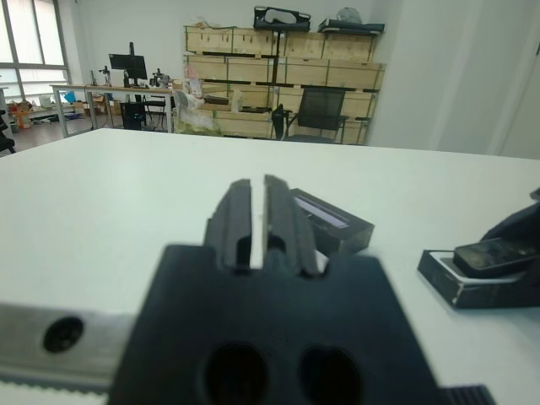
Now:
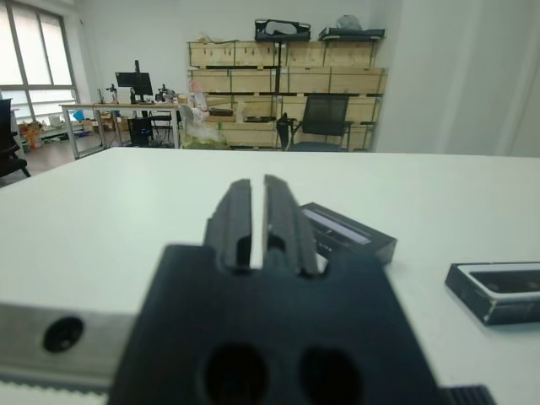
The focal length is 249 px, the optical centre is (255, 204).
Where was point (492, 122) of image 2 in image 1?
[484, 123]
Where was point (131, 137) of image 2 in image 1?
[123, 121]
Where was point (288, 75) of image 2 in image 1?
[285, 66]
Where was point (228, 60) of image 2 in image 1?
[225, 47]
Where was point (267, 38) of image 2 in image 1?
[265, 26]
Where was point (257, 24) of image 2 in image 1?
[257, 12]
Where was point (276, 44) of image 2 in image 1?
[275, 33]
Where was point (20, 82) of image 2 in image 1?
[10, 60]
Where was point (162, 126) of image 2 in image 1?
[156, 112]
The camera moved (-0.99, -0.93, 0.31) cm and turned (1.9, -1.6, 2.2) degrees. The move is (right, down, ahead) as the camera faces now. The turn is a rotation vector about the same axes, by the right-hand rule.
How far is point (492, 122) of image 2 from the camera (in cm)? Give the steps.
Match in image 1: (484, 123)
Lens distortion: small
Without the rotation = (484, 123) rotated by (-1.9, 1.6, -2.2) degrees = (491, 121)
Shift in x = 491 - 492 = -1 px, too small to triangulate
Depth: about 226.7 cm
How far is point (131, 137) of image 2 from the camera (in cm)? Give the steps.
Match in image 1: (123, 121)
Lens distortion: small
Without the rotation = (123, 121) rotated by (-1.9, 1.6, -2.2) degrees = (130, 136)
Shift in x = 130 - 131 = -1 px, too small to triangulate
Depth: about 353.6 cm
